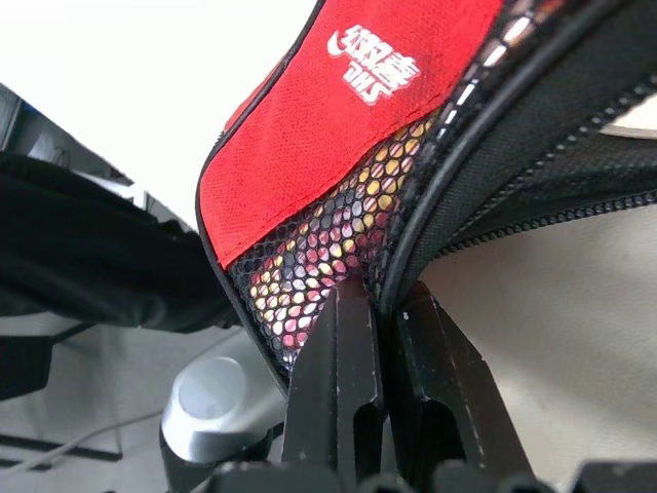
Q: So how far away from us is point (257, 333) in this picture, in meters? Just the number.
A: 0.119
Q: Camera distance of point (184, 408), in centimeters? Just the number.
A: 31.3
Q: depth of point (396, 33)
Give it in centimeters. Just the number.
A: 11.6
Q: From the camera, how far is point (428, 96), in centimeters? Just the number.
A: 10.0
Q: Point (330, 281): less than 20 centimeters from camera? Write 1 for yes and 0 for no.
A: 1
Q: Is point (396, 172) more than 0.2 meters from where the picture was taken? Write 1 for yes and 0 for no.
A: 0
